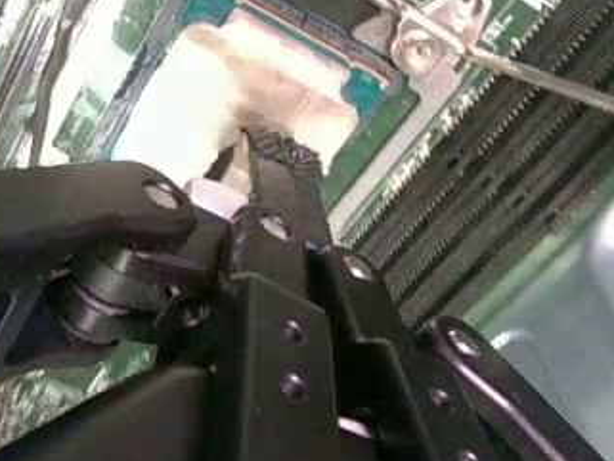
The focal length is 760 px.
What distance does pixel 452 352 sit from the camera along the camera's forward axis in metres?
0.119

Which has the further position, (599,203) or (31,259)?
(599,203)

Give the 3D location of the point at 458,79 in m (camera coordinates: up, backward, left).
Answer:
(0.033, -0.168, -0.032)

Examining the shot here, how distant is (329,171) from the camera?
0.177 meters

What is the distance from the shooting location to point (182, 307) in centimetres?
11.3

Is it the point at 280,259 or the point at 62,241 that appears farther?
the point at 280,259

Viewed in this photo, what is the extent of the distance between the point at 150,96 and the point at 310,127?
0.035 m

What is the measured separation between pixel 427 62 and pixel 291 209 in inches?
1.78

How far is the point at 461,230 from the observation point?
7.56 inches

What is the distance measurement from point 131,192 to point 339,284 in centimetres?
3.6

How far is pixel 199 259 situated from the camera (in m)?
0.114

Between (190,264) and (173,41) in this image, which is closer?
(190,264)

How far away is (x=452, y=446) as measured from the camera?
88mm

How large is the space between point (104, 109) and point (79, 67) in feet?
0.034

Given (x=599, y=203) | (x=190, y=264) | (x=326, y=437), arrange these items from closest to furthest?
(x=326, y=437)
(x=190, y=264)
(x=599, y=203)

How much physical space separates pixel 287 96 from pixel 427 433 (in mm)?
89

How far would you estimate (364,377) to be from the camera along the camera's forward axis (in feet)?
0.339

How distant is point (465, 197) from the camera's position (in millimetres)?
186

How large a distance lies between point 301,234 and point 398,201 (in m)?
0.059

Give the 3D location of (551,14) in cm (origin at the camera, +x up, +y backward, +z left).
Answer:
(4.5, -16.2, -5.0)

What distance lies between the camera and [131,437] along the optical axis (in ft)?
0.237

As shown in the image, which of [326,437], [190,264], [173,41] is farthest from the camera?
[173,41]

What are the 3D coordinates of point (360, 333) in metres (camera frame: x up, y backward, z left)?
(-0.015, -0.109, -0.007)
